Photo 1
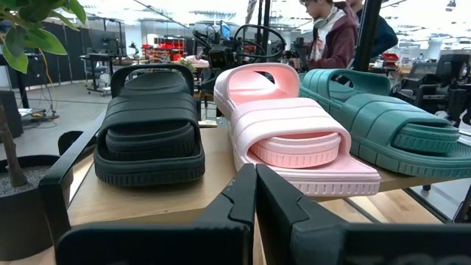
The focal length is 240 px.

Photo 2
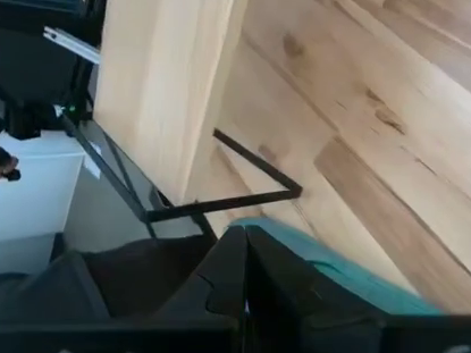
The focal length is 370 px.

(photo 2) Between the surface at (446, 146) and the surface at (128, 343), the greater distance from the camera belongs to the surface at (446, 146).
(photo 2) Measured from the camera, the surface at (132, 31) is 319 millimeters away.
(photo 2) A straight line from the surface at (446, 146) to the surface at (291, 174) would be 151 millimeters long.
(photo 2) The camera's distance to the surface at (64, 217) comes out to 3616 millimeters.
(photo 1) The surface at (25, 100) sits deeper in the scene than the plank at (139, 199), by 3675 millimeters.
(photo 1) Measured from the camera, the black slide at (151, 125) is 205 millimeters away.
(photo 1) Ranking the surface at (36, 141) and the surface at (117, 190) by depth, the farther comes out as the surface at (36, 141).
